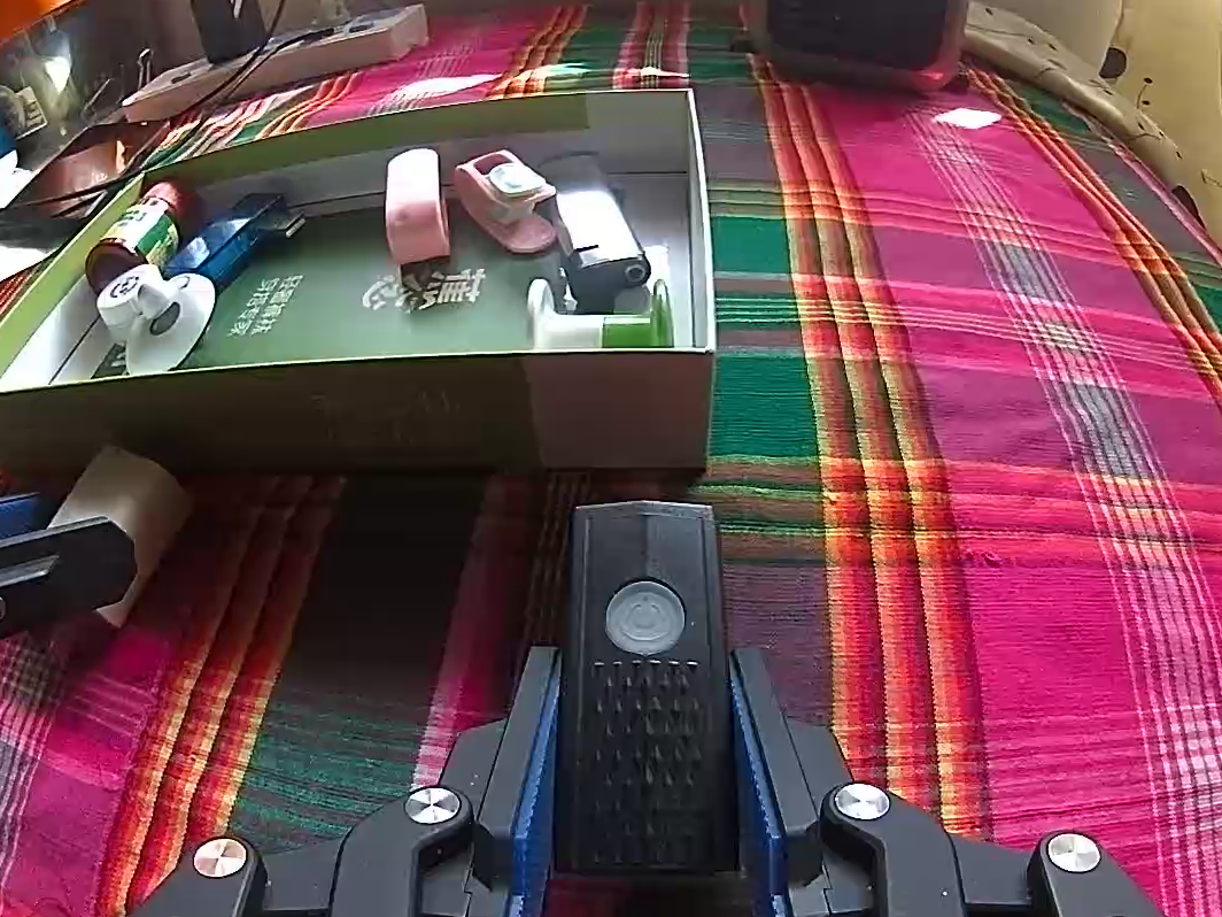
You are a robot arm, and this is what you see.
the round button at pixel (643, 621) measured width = 0.013 m
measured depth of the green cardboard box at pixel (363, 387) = 0.140 m
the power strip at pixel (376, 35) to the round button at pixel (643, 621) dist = 0.456 m
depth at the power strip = 0.378 m
